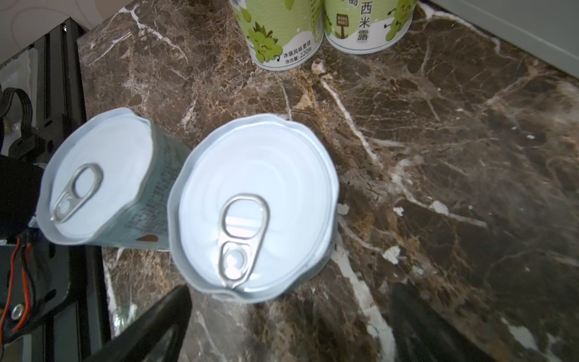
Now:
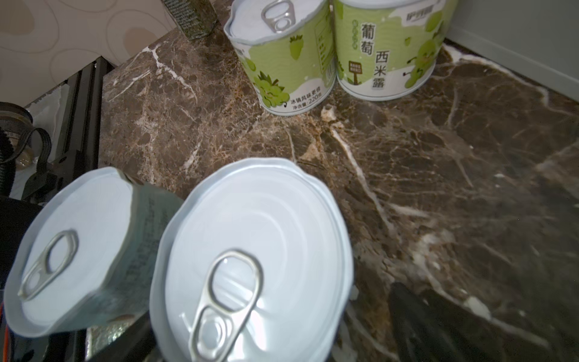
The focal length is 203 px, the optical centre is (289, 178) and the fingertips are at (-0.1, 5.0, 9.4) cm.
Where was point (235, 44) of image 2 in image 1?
out of view
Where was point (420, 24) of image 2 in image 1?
out of view
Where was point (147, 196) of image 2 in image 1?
[161, 132]
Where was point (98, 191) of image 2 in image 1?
[114, 129]
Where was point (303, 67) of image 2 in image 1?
[295, 18]
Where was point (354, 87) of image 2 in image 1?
[341, 41]
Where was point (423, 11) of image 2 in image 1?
out of view
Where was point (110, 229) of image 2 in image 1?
[134, 157]
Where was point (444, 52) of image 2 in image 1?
[420, 9]
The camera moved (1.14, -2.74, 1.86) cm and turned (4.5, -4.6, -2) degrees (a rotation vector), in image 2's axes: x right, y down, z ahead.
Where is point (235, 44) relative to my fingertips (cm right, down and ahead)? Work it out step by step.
In image 1: out of view, so can't triangulate
Depth by eye ≈ 13.8 cm
Right of the camera ≈ -3.7 cm
Down from the camera ≈ -8.6 cm
Offset = (right, down, depth) − fingertips = (-3.7, -8.6, 13.8) − (-0.1, 5.0, 9.4) = (-3.6, -13.6, 4.4) cm
Is that point where the fingertips would close? no
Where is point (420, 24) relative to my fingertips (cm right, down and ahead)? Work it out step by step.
In image 1: out of view, so can't triangulate
Depth by eye ≈ 11.0 cm
Right of the camera ≈ 7.1 cm
Down from the camera ≈ -7.8 cm
Offset = (right, down, depth) − fingertips = (7.1, -7.8, 11.0) − (-0.1, 5.0, 9.4) = (7.2, -12.8, 1.6) cm
Is that point where the fingertips would close? no
